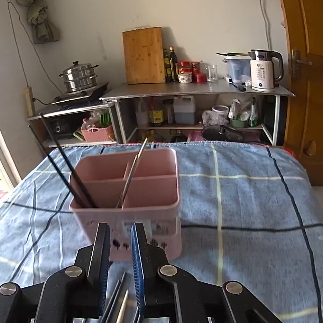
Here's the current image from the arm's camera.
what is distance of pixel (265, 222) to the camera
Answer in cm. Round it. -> around 34 cm
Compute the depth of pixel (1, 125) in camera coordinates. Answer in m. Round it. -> around 1.16 m
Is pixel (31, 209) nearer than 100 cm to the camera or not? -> yes
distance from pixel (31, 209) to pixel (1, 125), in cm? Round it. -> around 115 cm
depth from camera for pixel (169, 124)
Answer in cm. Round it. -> around 164 cm
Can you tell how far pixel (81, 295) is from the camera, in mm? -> around 62 mm
